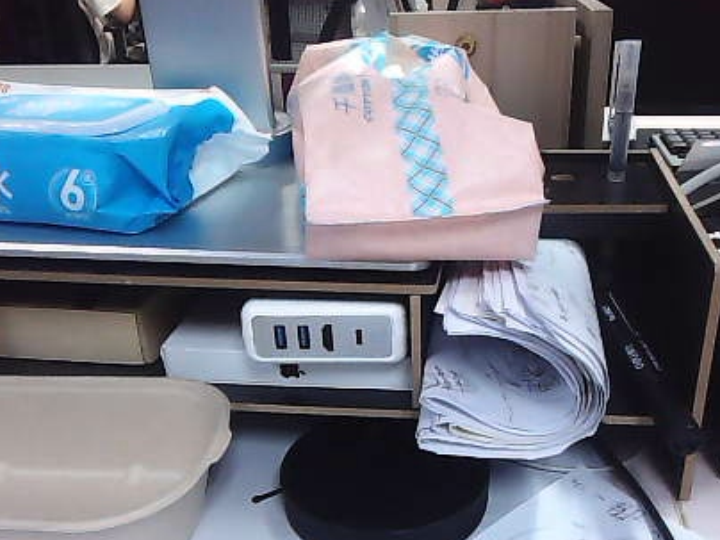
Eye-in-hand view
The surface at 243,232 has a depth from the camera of 40 centimeters.
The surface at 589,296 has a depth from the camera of 38 centimeters.
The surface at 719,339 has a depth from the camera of 40 centimeters.
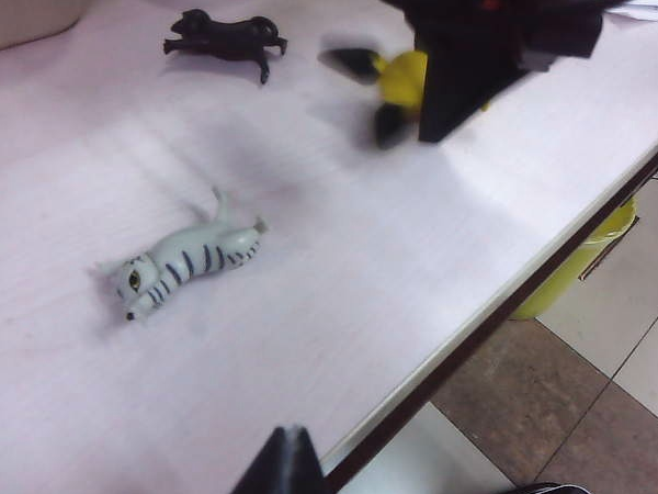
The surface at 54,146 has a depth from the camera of 22 centimeters.
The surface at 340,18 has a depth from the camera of 30 centimeters.
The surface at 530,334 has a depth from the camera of 97 centimeters.
